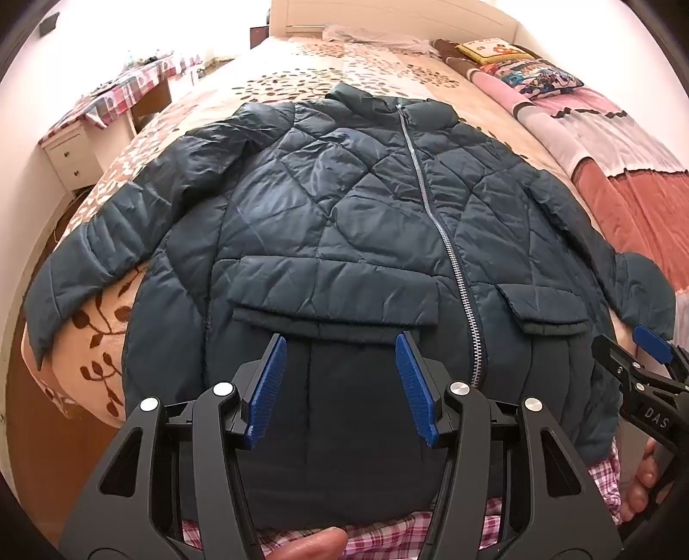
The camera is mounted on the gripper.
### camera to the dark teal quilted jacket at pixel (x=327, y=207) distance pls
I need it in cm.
23.3 cm

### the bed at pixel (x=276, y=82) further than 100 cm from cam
no

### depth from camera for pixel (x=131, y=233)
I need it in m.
0.222 m

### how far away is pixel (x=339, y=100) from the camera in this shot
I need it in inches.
15.1 in

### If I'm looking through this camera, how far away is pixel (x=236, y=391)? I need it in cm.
7.4 cm

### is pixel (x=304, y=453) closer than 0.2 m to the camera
yes

